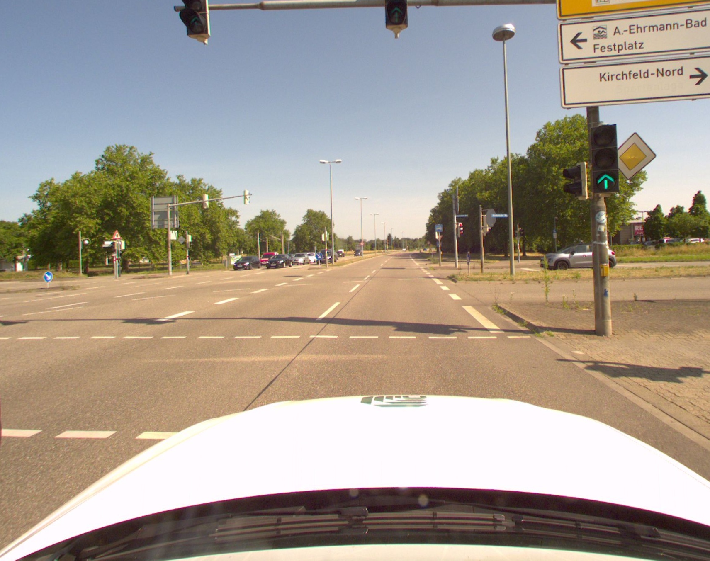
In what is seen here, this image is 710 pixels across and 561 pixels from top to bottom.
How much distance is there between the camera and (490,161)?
2382 inches

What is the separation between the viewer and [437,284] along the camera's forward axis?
17.1 metres

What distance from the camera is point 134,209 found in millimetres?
49237

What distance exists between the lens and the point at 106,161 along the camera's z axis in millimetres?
52748

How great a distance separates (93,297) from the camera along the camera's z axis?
1713 cm

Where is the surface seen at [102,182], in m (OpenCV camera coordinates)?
(-30.74, -11.99, 51.24)

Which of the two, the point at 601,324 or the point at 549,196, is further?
the point at 549,196

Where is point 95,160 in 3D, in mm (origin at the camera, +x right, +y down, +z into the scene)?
(-32537, -15064, 52625)

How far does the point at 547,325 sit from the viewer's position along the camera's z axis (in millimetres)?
7303

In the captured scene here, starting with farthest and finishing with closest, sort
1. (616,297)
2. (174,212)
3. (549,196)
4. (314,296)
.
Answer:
(549,196), (174,212), (314,296), (616,297)

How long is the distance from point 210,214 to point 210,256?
34.3ft

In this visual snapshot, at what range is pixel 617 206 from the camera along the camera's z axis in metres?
40.6

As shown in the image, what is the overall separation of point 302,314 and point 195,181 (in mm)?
63993

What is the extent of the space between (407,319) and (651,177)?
4357cm

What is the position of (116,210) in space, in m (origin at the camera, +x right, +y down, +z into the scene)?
(-26.95, -8.03, 47.85)

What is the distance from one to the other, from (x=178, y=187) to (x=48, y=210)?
16.4 meters

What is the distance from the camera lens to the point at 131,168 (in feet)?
174

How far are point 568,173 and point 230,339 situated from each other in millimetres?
6559

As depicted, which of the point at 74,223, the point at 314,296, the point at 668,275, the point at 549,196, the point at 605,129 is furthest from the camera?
the point at 74,223

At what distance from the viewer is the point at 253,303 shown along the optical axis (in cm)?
1248

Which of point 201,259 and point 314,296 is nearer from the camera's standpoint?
point 314,296

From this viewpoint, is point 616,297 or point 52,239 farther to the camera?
point 52,239

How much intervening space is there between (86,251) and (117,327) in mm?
47544
